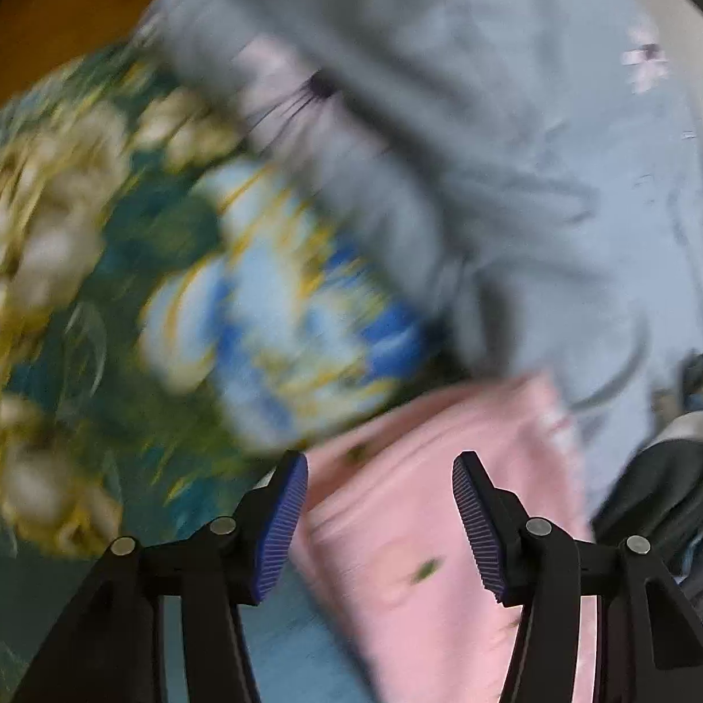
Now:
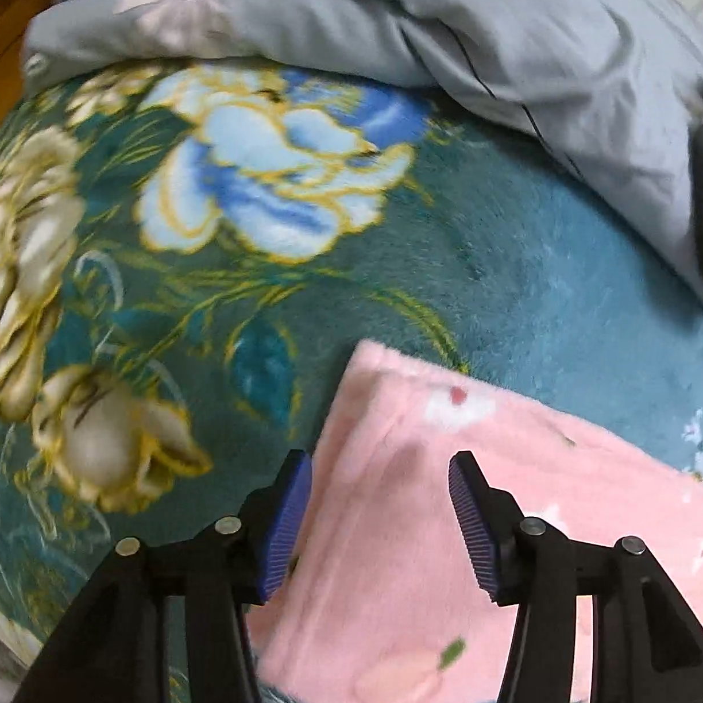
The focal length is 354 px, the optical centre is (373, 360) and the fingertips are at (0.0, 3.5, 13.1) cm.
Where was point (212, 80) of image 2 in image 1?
[270, 204]
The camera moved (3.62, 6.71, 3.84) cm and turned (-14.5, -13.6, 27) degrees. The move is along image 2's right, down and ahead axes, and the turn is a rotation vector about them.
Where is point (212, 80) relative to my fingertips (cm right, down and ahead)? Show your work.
Same point in image 1: (270, 204)
Lens distortion: too large to triangulate
Depth ≈ 16.9 cm
Right of the camera ≈ -11.3 cm
Down from the camera ≈ -19.7 cm
From the fingertips = (right, down, depth) − fingertips = (-11.3, -19.7, 16.9) − (0.0, 3.5, 13.1) = (-11.3, -23.2, 3.8) cm
Between the fingers? no
